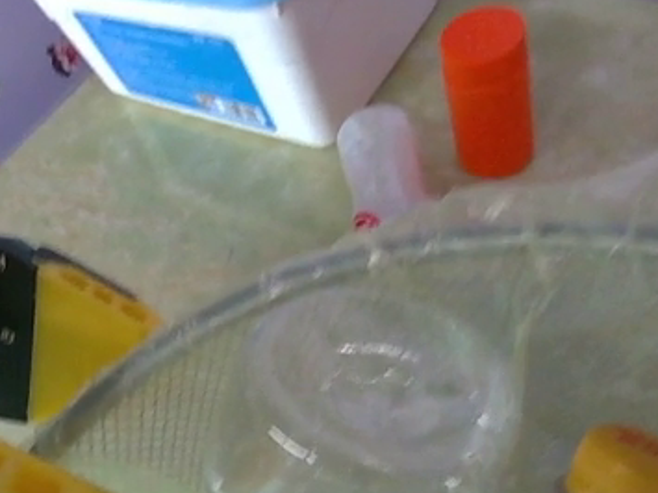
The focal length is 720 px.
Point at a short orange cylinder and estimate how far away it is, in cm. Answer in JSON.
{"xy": [482, 43], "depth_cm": 43.1}
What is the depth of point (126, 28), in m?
0.576
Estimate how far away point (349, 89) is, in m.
0.555
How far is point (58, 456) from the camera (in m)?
0.181
